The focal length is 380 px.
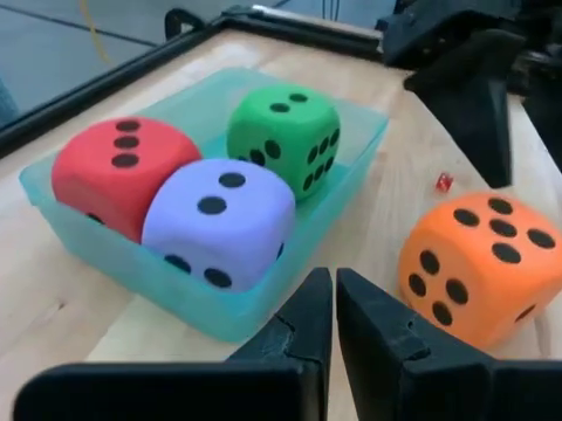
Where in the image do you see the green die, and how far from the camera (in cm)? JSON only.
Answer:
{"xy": [285, 129], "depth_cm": 30.2}

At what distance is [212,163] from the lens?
253 mm

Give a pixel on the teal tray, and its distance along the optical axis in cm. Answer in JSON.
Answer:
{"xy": [60, 222], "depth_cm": 26.1}

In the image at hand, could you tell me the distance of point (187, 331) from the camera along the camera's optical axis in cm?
25.1

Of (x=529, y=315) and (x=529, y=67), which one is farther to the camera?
(x=529, y=67)

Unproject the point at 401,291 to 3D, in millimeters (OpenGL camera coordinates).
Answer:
(93, -63, -288)

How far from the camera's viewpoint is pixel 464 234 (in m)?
0.222

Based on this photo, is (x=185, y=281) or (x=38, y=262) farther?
(x=38, y=262)

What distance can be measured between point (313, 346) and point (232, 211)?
0.537 feet

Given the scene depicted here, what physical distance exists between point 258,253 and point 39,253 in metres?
0.184

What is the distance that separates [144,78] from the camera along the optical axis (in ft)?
1.696

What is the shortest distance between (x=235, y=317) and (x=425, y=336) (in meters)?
0.162

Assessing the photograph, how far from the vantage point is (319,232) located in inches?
11.77

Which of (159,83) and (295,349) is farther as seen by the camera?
(159,83)

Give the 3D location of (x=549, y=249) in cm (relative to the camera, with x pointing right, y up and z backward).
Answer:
(16.1, -2.3, -21.7)

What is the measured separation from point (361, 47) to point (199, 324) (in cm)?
56.4

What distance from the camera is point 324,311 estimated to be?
77 millimetres

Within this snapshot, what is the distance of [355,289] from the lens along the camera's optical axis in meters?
0.090

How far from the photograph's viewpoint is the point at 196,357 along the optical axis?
0.238 m
